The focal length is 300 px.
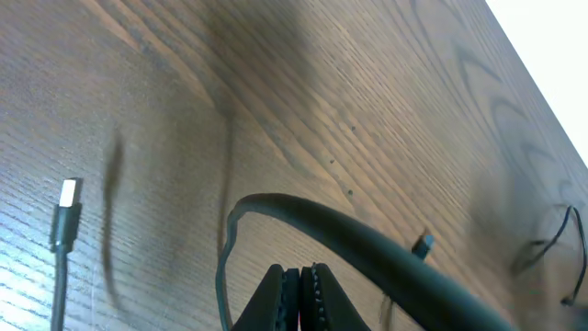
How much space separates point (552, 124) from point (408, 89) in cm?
35.5

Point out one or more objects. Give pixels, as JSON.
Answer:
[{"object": "dark cord", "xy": [368, 247]}]

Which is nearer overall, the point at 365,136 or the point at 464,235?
the point at 365,136

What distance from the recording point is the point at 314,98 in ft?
0.87

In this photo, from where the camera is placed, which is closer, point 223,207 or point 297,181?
point 223,207

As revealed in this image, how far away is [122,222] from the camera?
193 millimetres

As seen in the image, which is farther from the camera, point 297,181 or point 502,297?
point 502,297

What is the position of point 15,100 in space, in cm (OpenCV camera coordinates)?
(-15.9, -3.8, 16.7)

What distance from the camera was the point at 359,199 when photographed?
0.955 ft

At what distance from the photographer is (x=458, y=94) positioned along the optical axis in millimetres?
369

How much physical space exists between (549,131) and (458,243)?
0.29 meters

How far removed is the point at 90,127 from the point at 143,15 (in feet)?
0.27

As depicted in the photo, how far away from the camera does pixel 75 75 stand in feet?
0.59

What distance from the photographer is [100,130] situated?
187mm

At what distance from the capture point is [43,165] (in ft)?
0.57

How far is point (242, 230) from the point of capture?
0.23m

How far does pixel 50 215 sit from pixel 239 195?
11.7cm

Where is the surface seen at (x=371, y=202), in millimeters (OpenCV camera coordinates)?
(75, 35, 299)
